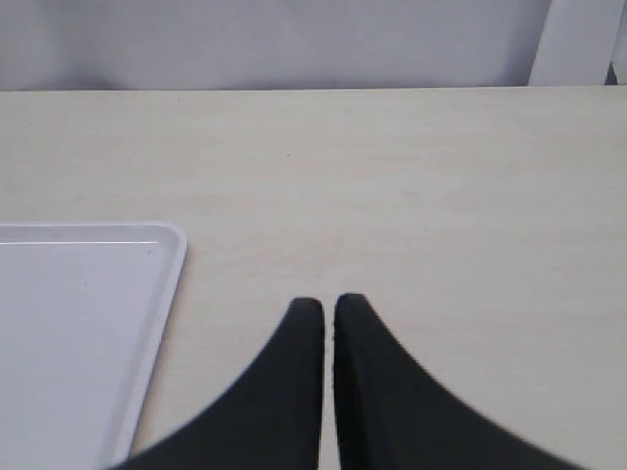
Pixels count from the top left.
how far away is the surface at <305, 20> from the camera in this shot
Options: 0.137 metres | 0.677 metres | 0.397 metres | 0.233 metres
0.677 metres
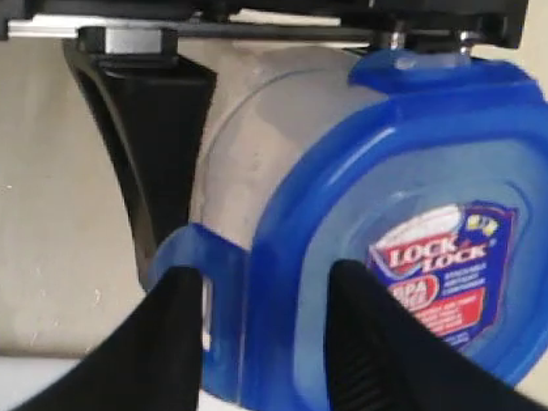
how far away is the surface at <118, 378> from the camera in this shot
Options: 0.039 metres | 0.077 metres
0.077 metres
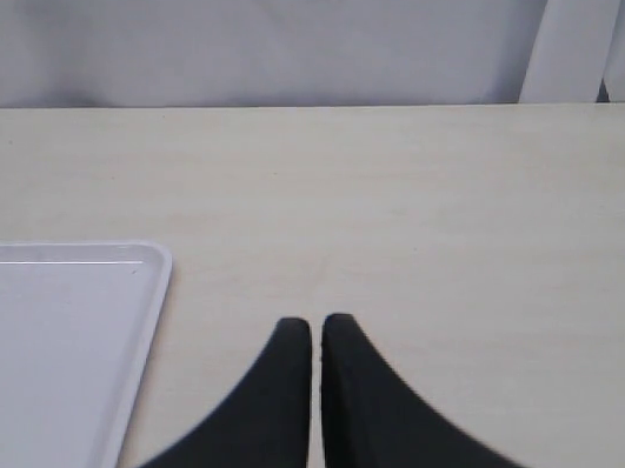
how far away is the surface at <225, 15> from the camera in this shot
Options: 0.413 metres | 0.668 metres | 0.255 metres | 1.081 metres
0.668 metres
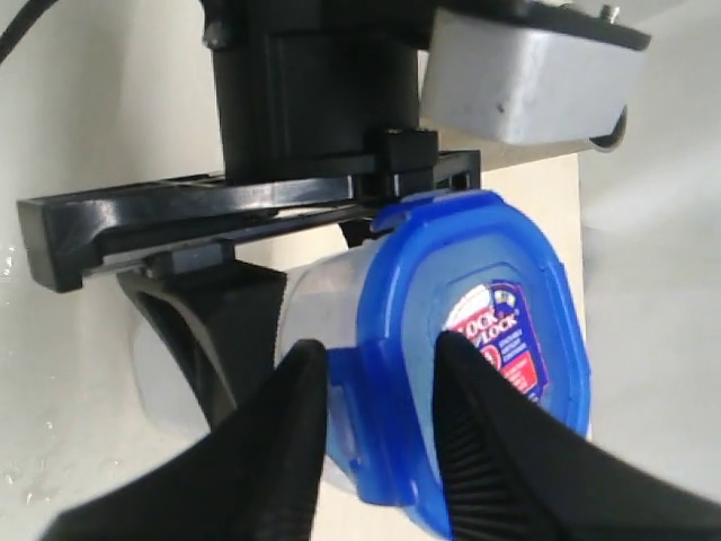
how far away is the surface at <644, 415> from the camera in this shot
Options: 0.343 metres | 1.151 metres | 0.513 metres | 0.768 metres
0.513 metres
